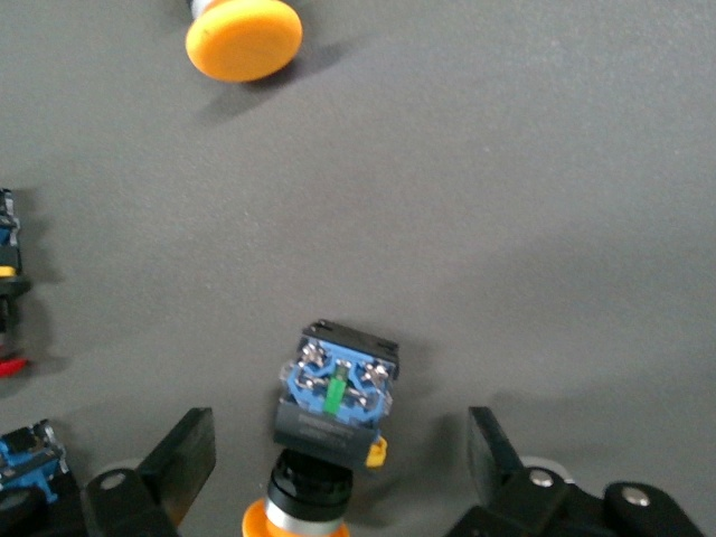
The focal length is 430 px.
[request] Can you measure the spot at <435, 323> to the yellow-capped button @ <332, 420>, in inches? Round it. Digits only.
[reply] 2
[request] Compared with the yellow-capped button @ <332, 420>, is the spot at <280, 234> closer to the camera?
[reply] no
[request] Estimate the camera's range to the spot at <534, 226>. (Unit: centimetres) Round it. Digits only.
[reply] 15
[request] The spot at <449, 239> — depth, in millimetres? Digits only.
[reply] 158
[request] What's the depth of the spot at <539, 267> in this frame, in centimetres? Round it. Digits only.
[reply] 15
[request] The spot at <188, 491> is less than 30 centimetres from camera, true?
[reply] yes
